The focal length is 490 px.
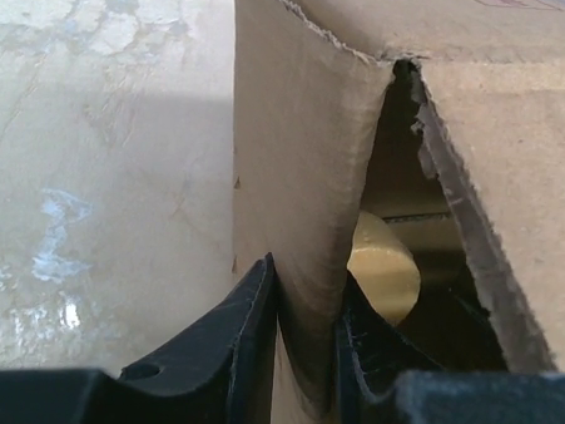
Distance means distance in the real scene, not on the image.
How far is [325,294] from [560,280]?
55 mm

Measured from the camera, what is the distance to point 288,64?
119mm

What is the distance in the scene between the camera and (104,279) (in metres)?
0.329

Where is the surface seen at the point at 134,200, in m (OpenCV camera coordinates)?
(-0.101, -0.008, 0.349)

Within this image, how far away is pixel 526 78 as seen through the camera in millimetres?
94

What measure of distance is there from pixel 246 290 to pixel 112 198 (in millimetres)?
248

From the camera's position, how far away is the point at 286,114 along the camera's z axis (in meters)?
0.125

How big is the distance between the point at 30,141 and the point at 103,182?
0.050 metres

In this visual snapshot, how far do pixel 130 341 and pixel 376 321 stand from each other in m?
0.265

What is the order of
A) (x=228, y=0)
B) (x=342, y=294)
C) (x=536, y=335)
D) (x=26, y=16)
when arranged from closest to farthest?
(x=536, y=335), (x=342, y=294), (x=26, y=16), (x=228, y=0)

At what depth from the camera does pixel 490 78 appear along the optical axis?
0.092 metres

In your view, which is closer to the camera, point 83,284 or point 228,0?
point 83,284

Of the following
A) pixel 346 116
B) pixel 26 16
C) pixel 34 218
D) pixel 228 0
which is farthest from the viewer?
pixel 228 0

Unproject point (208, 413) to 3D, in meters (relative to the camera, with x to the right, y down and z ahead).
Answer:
(-0.010, 0.027, 0.068)

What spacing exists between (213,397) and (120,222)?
0.948ft

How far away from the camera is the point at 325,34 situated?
0.099m

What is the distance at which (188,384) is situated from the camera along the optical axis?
0.222ft

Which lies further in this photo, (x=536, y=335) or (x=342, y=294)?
(x=342, y=294)

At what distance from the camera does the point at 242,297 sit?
0.377 ft

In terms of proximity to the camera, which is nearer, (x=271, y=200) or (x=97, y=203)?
(x=271, y=200)

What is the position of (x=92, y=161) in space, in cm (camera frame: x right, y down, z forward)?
(-12.8, -3.5, 34.3)

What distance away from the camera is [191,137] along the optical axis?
37.8cm
